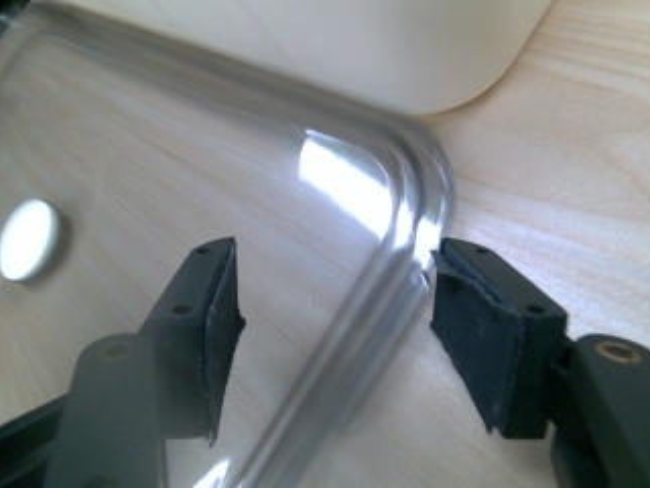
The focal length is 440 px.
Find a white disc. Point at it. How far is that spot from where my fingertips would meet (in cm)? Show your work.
Where the fingertips would meet: pixel (332, 276), depth: about 11.2 cm
White disc: pixel (31, 228), depth: about 19.1 cm
Forward = object depth - fingertip depth = 19.1 - 11.2 = 7.9 cm
Right of the fingertips: about -12.5 cm
Down from the fingertips: about -1.5 cm
Total distance = sqrt(forward^2 + right^2 + down^2) = sqrt(7.9^2 + (-12.5)^2 + (-1.5)^2) = 14.9 cm
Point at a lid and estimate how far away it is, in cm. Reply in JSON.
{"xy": [177, 149], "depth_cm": 17.2}
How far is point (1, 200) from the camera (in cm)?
22.1
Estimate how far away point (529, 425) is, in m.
0.071
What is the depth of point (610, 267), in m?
0.095
